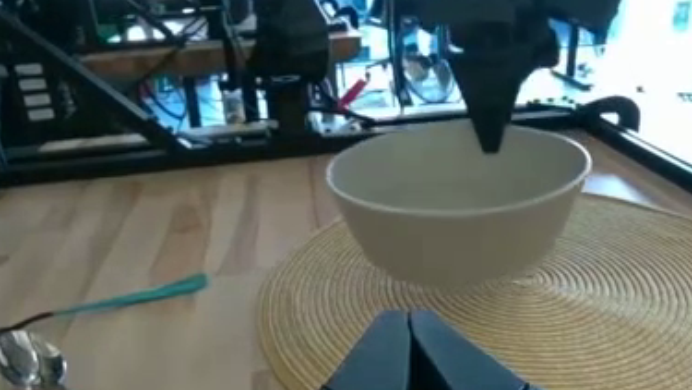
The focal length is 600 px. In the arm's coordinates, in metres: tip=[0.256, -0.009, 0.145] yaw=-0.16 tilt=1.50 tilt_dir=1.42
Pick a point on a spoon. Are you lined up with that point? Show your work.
Spoon: at (28, 361)
Going straight down, the gripper lands: below the image
Gap right in the image ≈ -0.232 m
Gap up in the image ≈ 0.208 m
Image right, in the arm's axes = (cos(yaw), sin(yaw)) = (cos(-0.16), sin(-0.16)) = (0.987, -0.159)
Image up, in the arm's axes = (-sin(yaw), cos(yaw)) = (0.159, 0.987)
Move = gap right × image right + gap up × image up = -0.232 × (0.987, -0.159) + 0.208 × (0.159, 0.987) = (-0.196, 0.242) m
New position = tip + move = (0.256, -0.009) + (-0.196, 0.242) = (0.060, 0.233) m
Distance to move = √((-0.196)² + 0.242²) = 0.311 m
Lined up (within 0.02 m)? 0.311 ≥ 0.02, so no
